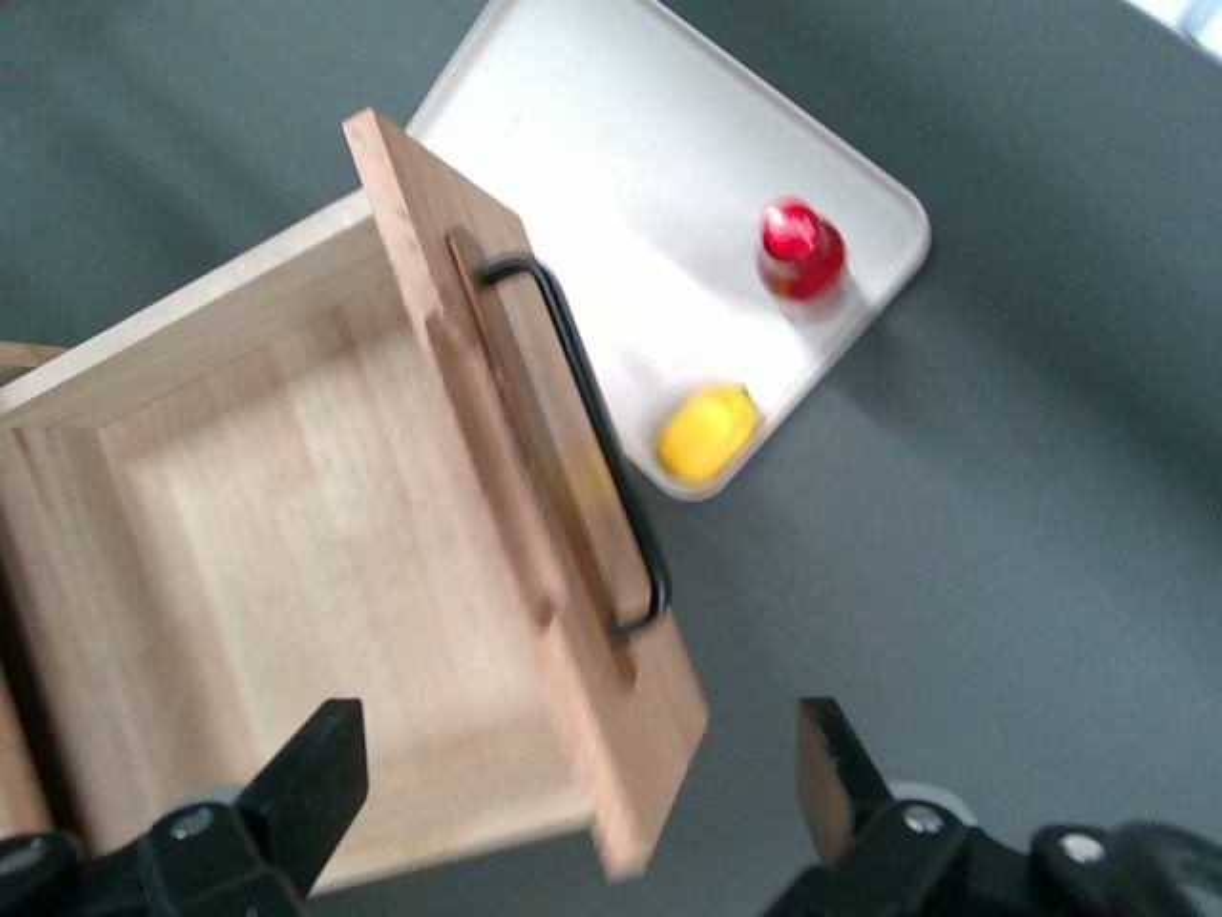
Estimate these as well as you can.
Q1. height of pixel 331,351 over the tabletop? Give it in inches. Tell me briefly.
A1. Relative to the tabletop, the height of pixel 331,351 is 8.3 in.

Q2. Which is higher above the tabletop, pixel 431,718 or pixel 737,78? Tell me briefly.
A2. Of pixel 431,718 and pixel 737,78, pixel 431,718 is higher.

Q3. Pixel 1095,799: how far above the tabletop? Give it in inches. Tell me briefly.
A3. Pixel 1095,799 is 0.0 in above the tabletop.

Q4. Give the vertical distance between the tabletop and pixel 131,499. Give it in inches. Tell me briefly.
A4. Relative to the tabletop, the height of pixel 131,499 is 8.5 in.

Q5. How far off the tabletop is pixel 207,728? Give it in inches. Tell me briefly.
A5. Pixel 207,728 is 8.7 in above the tabletop.

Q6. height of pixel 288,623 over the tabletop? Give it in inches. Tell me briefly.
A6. Measured up from the tabletop, pixel 288,623 is at 8.3 in.

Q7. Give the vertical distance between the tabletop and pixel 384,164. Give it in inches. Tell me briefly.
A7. Measured up from the tabletop, pixel 384,164 is at 12.1 in.

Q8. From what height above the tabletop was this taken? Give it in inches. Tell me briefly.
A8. The camera is 22.1 in above the tabletop.

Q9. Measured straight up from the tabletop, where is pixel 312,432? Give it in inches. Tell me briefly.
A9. Measured up from the tabletop, pixel 312,432 is at 8.3 in.

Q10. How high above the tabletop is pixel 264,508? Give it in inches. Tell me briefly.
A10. Measured up from the tabletop, pixel 264,508 is at 8.3 in.

